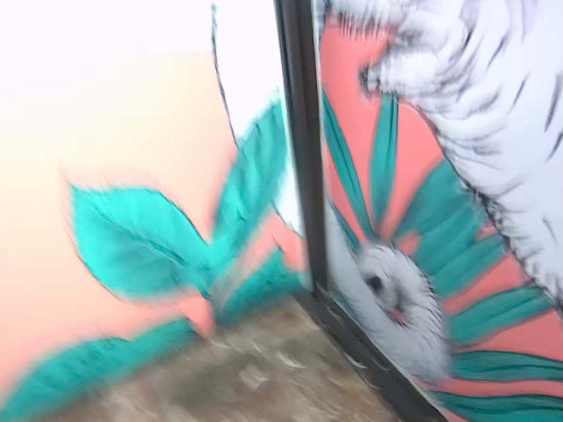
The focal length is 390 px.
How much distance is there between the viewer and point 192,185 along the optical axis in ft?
1.650

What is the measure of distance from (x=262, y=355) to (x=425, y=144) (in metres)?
0.288

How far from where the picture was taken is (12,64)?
0.360m

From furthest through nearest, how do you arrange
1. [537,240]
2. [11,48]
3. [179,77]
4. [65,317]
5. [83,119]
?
[65,317], [179,77], [83,119], [11,48], [537,240]

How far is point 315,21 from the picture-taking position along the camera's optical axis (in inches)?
17.06

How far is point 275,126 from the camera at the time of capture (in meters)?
0.501

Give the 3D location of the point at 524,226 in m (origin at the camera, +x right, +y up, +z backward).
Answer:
(0.171, -0.013, -0.328)

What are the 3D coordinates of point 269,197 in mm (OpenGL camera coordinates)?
(-21, 14, -544)

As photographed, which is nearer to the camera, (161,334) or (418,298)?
(418,298)

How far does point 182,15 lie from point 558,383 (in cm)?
46.2

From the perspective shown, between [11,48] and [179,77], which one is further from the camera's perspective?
[179,77]

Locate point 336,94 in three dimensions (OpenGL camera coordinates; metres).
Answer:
(0.052, 0.112, -0.451)

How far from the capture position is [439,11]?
0.327m

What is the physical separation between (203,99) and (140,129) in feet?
0.270

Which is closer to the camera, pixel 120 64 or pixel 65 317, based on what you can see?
pixel 120 64

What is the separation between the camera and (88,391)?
46.3 centimetres

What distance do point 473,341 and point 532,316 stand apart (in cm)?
6.6

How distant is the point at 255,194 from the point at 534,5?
325 mm

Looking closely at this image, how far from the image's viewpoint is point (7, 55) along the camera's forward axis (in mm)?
356

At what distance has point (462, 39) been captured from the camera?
1.053 feet

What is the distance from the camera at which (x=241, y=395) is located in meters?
0.446

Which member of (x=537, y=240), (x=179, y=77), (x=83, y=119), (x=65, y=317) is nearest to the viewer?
(x=537, y=240)

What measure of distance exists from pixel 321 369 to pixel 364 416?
68 millimetres
